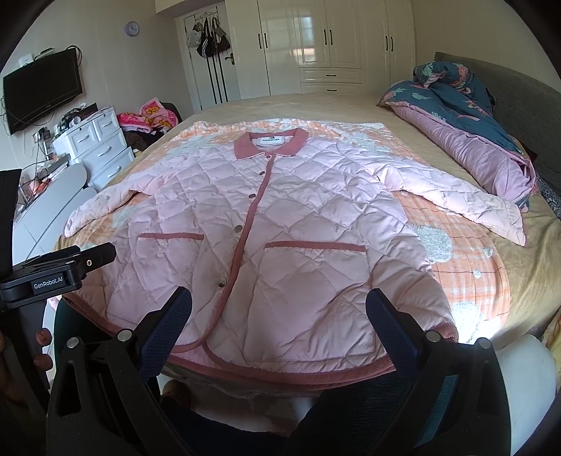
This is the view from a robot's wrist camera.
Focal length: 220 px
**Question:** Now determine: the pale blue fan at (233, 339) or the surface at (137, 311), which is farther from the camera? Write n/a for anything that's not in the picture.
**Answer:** n/a

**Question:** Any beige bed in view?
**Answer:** Yes.

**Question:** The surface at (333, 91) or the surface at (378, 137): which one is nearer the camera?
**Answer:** surface at (378, 137)

